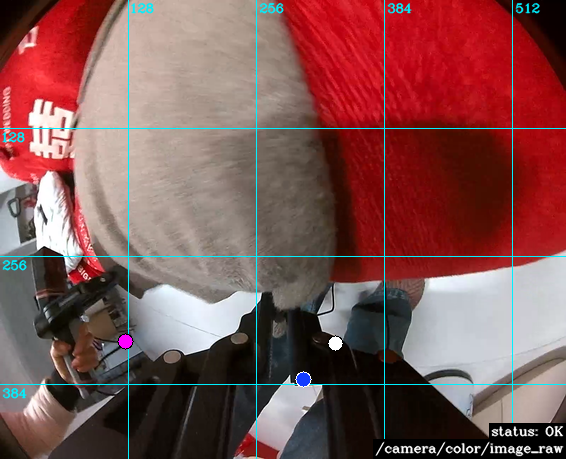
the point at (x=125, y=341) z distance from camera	262.9 centimetres
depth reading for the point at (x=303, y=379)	6.6 centimetres
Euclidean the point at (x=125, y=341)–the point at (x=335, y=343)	392.1 centimetres
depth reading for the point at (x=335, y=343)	7.5 centimetres
